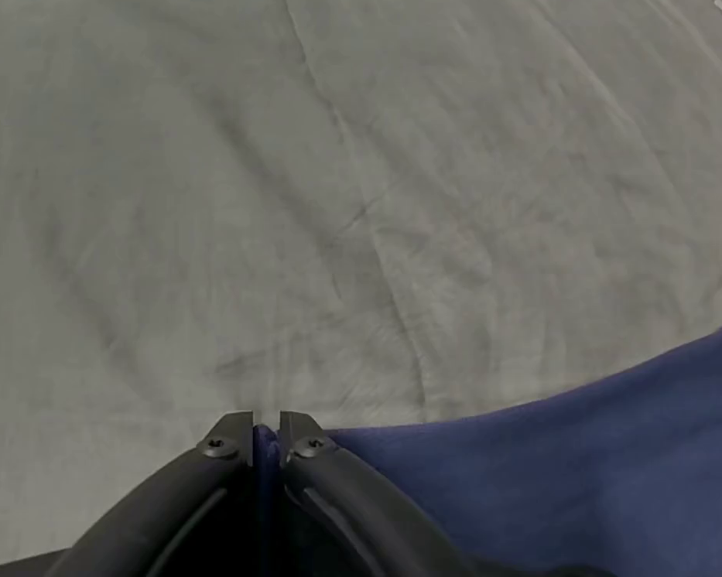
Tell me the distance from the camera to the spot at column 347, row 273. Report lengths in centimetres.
17.2
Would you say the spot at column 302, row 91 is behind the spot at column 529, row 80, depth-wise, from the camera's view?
no
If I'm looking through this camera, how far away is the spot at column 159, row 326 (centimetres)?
14.6
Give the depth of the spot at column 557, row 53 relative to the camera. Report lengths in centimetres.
29.1
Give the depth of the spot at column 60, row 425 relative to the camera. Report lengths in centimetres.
12.3
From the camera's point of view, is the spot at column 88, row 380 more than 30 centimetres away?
no
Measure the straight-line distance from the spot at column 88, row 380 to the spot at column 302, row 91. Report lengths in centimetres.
17.2
